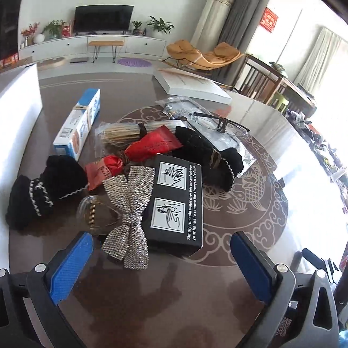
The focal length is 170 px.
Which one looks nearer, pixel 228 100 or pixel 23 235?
pixel 23 235

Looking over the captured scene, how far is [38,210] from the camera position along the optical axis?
0.110 meters

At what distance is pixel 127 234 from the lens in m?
0.118

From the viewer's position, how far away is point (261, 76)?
1.707m

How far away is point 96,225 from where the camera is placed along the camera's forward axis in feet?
0.470

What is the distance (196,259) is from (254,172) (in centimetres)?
19.5

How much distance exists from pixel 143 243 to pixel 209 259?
0.085m

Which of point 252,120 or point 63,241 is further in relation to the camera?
point 252,120

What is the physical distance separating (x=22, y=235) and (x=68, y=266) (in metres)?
0.108

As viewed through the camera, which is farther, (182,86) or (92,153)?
(182,86)

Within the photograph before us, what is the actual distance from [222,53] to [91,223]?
2408mm

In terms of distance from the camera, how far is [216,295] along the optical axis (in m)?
0.135

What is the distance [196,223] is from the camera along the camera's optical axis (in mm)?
143

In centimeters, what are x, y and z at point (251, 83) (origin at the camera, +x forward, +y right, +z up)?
(190.2, 111.0, 129.3)

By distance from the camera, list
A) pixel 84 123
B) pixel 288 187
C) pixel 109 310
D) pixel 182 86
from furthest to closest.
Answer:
1. pixel 182 86
2. pixel 288 187
3. pixel 84 123
4. pixel 109 310

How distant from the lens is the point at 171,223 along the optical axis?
0.136 meters

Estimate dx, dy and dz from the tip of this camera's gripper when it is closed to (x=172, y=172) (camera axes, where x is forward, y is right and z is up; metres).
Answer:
(0.041, 0.010, 0.045)

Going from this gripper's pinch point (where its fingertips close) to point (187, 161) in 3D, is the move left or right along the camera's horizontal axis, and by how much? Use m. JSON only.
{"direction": "right", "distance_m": 0.026}

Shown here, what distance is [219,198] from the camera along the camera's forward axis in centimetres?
21.3

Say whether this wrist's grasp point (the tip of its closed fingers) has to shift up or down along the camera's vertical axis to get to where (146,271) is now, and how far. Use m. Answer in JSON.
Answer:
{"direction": "down", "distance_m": 0.047}

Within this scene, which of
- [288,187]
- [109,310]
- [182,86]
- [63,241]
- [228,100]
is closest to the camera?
[109,310]

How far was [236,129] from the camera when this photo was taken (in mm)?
351

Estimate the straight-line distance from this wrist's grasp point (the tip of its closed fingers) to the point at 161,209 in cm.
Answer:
1.9

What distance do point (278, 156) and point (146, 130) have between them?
33.6 centimetres

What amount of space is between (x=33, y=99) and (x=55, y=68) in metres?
2.225

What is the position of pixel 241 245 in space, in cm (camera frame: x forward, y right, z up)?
(9.1, 4.4, -4.4)

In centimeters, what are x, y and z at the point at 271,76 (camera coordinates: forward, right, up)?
(172.3, 139.8, 139.0)
